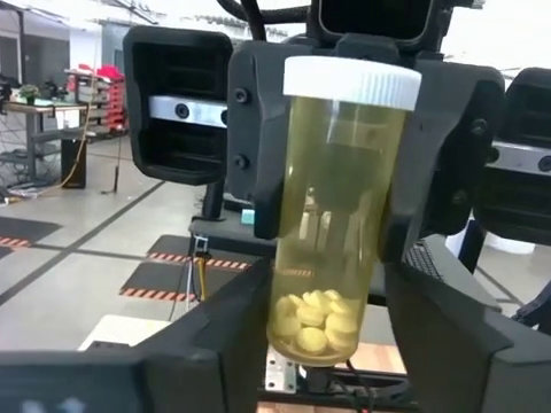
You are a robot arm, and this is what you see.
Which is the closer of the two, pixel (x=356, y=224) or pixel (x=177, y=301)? Closer: pixel (x=356, y=224)
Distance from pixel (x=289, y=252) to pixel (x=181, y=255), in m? Around 2.99 metres.
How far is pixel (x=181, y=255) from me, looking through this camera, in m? 2.97 metres from the camera.
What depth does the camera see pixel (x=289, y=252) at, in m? I'd estimate 0.09 metres.
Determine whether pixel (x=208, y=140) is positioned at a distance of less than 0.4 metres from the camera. yes
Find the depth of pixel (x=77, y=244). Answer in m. The camera is 2.88 metres from pixel (x=77, y=244).
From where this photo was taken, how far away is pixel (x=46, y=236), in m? 2.93 metres or so.
